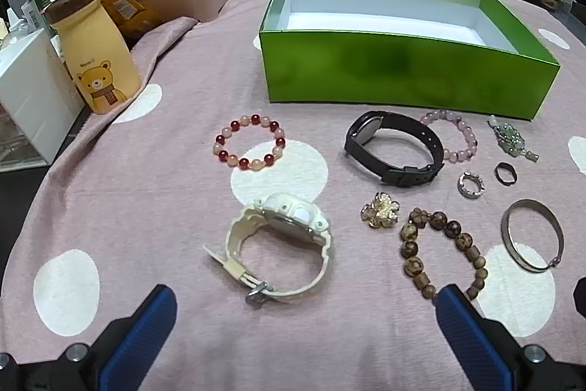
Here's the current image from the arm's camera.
width (the black watch at (x=403, y=177)):
7 centimeters
camera depth of the green box at (x=463, y=53):
22 centimeters
distance from camera to the bear bottle at (x=97, y=56):
24 centimeters
the cream watch at (x=297, y=219) distance from viewpoint:
17 centimeters
